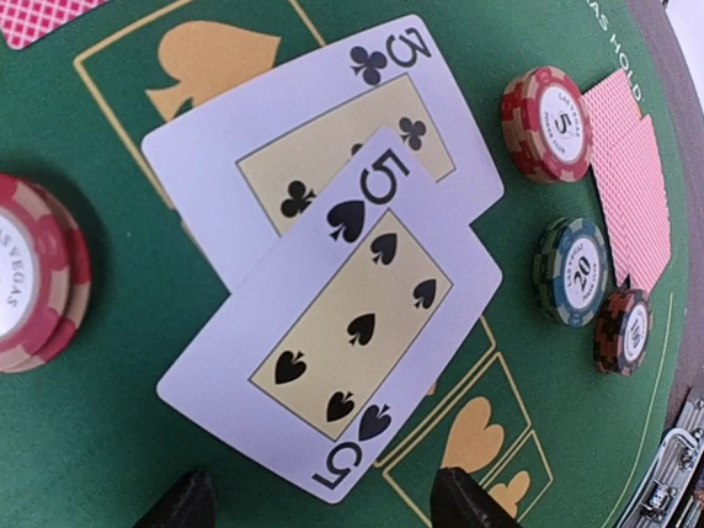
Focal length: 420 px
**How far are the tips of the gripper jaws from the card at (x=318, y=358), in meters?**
0.034

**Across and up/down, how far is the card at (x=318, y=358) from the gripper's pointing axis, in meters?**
left: 0.002, then up: 0.026

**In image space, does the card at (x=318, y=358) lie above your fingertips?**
yes

